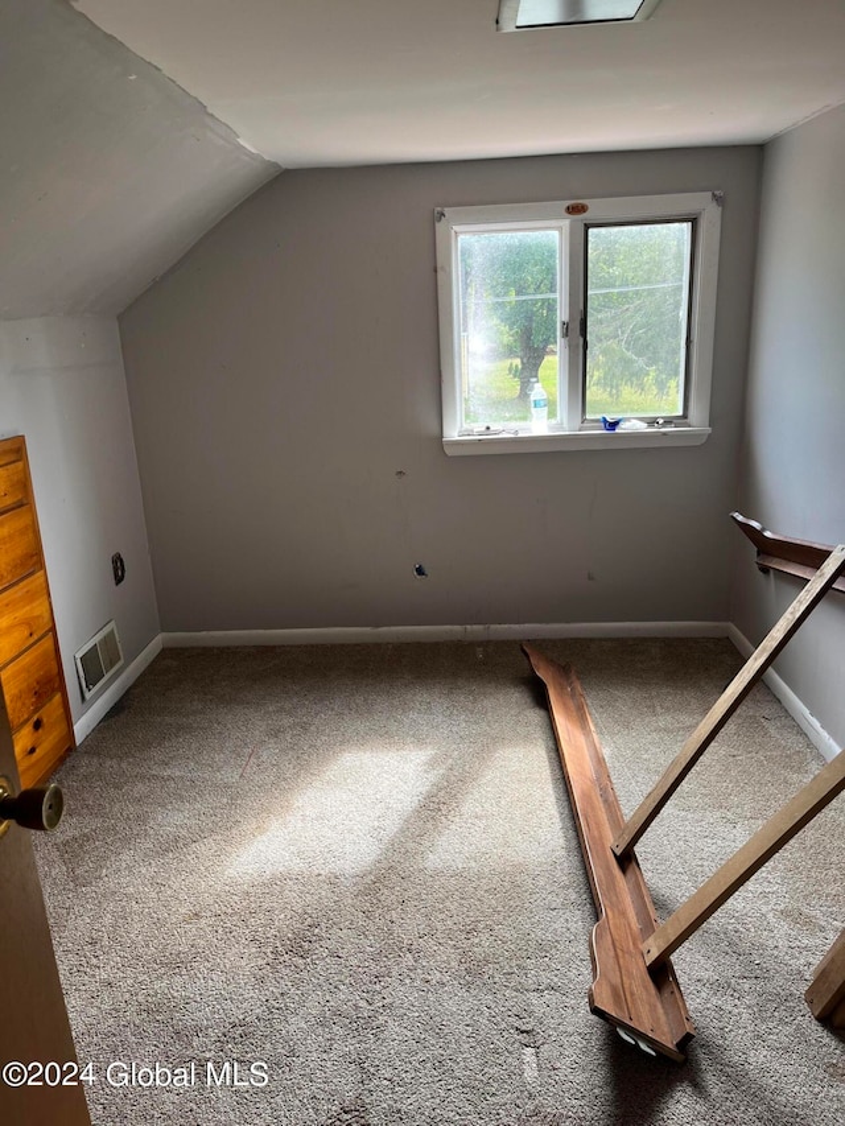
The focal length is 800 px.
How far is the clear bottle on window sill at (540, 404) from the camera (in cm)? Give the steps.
Opposite edges: (537, 381), (540, 434)
Actual size ≈ 22.3 cm
Size in the image = √((540 − 537)² + (434 − 381)²) = 53 px
Distance from the camera = focal length × actual size / size in the image = 800 × 22.3 / 53 = 336.6 cm
